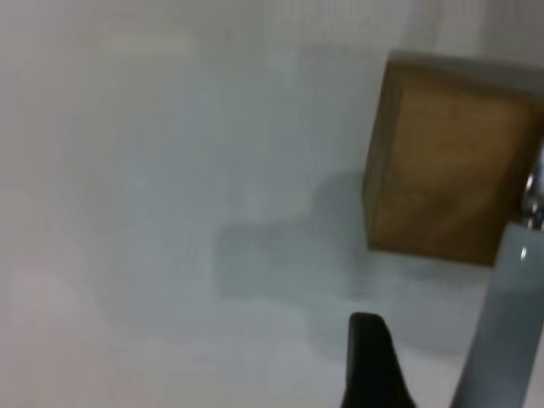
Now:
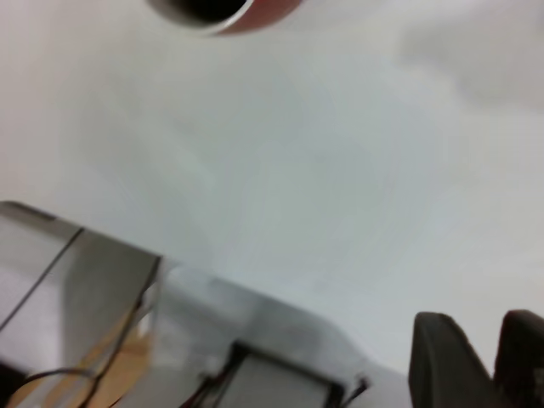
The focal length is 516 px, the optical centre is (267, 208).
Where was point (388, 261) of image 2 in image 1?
out of view
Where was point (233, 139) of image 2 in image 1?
out of view
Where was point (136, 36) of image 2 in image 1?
out of view
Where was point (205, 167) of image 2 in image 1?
out of view
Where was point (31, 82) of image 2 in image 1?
out of view
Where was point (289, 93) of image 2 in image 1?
out of view
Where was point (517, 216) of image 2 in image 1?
out of view
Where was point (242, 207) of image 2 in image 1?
out of view
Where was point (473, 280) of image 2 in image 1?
out of view
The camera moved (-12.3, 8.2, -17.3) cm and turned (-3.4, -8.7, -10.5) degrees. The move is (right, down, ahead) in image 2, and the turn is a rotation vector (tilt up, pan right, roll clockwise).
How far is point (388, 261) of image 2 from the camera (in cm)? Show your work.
In image 1: out of view, so can't triangulate
Depth ≈ 39.9 cm
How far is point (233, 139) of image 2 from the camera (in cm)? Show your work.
In image 1: out of view, so can't triangulate
Depth ≈ 39.8 cm
